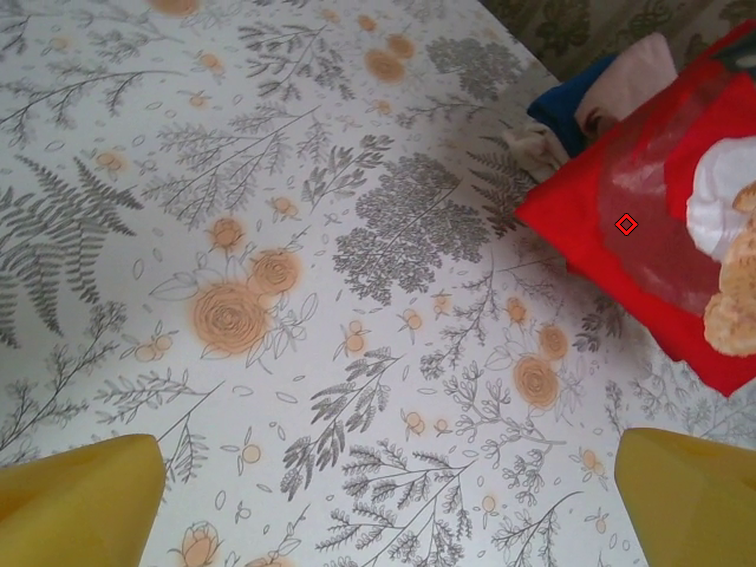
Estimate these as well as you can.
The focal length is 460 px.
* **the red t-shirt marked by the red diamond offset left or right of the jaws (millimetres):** right 146
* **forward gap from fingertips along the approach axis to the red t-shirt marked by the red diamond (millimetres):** 198
